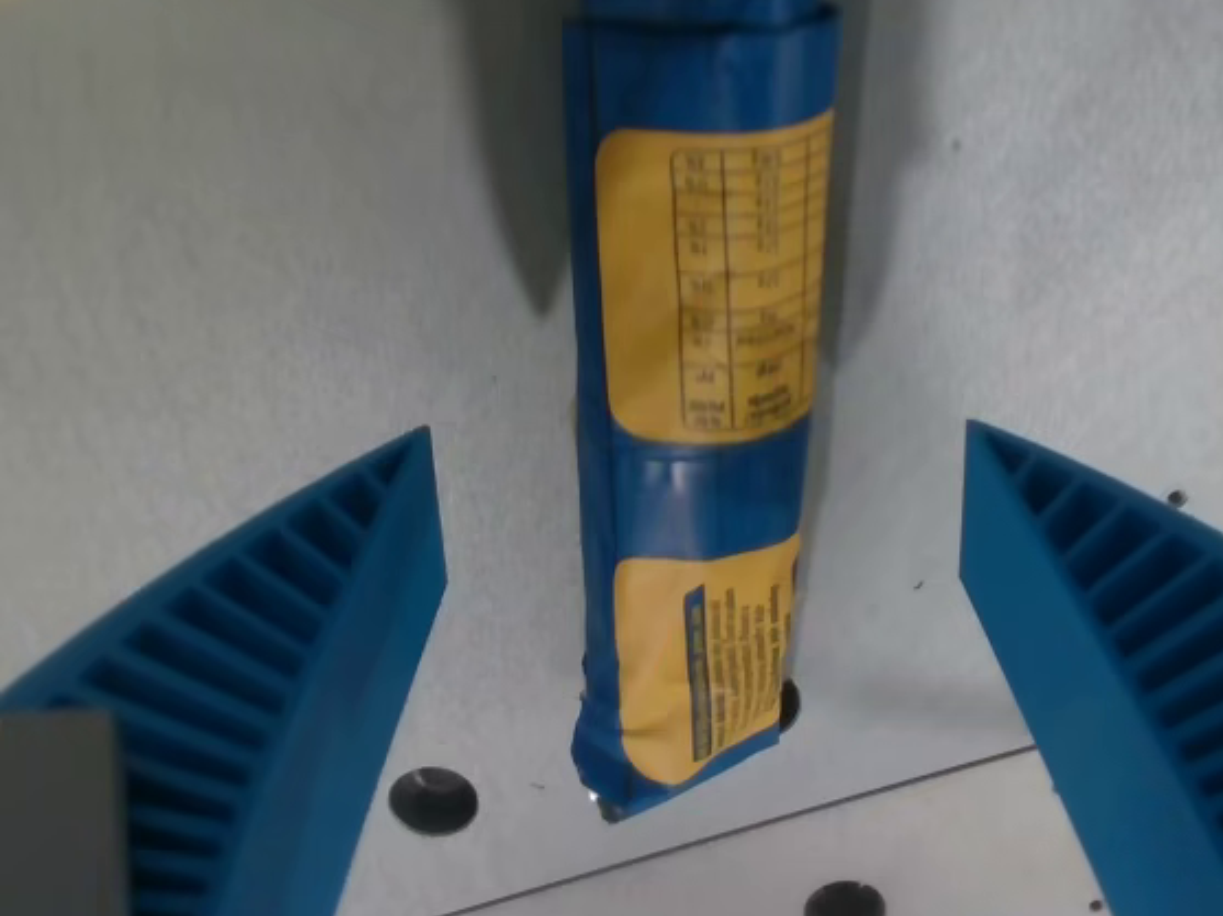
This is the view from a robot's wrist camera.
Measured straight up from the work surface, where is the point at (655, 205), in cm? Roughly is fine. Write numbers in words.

three centimetres

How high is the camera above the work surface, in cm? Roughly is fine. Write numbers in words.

twenty-one centimetres

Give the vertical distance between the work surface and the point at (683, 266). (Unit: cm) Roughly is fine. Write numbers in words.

three centimetres

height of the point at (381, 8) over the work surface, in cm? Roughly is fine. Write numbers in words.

zero centimetres

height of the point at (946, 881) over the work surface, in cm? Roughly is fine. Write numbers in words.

zero centimetres

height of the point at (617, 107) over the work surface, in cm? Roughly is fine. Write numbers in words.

two centimetres

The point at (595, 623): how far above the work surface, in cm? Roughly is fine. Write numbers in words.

two centimetres

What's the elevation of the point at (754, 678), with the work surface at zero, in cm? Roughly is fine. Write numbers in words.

two centimetres

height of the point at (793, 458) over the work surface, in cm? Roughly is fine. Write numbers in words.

two centimetres

